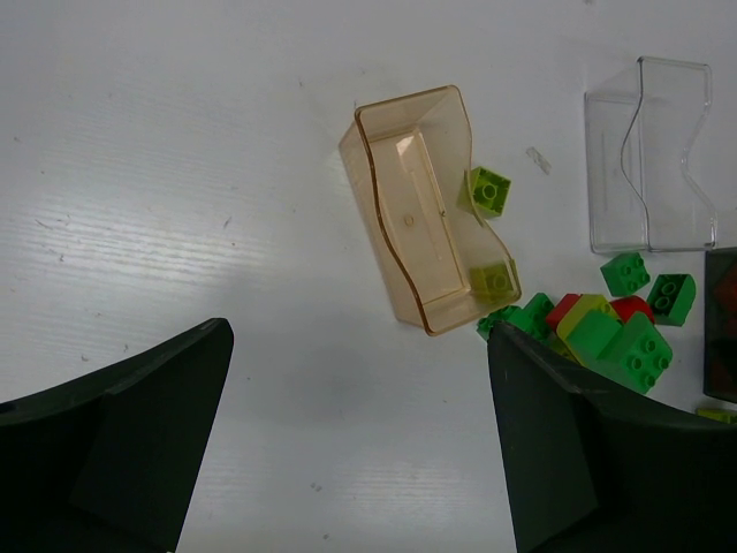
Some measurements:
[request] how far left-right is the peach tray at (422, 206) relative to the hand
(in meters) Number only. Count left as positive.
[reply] -0.048
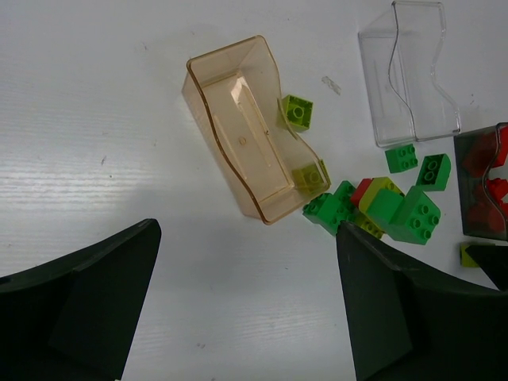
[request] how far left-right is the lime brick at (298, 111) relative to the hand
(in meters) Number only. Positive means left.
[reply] -0.054
